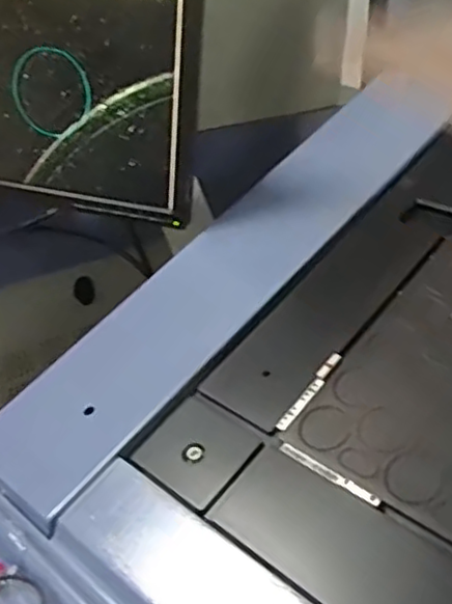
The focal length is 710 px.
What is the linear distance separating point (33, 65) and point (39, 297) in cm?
45.9

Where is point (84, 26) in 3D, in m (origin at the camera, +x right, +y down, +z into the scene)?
(-0.132, -0.257, 0.647)

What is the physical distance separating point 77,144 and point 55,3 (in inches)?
5.27

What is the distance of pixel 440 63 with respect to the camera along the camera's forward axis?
0.758 m

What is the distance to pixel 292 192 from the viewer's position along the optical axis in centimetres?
70.9

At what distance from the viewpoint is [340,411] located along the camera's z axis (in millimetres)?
515

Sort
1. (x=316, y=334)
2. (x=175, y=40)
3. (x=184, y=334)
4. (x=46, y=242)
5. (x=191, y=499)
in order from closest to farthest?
(x=191, y=499) < (x=316, y=334) < (x=175, y=40) < (x=184, y=334) < (x=46, y=242)

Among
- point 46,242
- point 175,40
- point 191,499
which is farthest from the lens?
point 46,242

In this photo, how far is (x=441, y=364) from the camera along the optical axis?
1.708ft

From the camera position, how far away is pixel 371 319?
1.867 feet

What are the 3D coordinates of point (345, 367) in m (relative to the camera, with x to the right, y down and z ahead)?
(0.090, 0.049, 0.541)

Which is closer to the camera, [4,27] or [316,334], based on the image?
[316,334]

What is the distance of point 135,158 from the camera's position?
69.4 cm

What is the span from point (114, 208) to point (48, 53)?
6.50 inches

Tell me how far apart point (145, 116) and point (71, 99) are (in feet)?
0.258

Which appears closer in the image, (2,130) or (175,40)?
(175,40)

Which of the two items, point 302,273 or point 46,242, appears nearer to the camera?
point 302,273

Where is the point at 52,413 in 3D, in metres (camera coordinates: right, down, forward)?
(-0.155, 0.098, 0.635)

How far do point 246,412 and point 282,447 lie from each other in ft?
0.140

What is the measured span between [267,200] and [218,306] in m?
0.116

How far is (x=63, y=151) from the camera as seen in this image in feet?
2.344

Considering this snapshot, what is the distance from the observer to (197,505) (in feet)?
1.609

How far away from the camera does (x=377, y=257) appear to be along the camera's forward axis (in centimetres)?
61.4
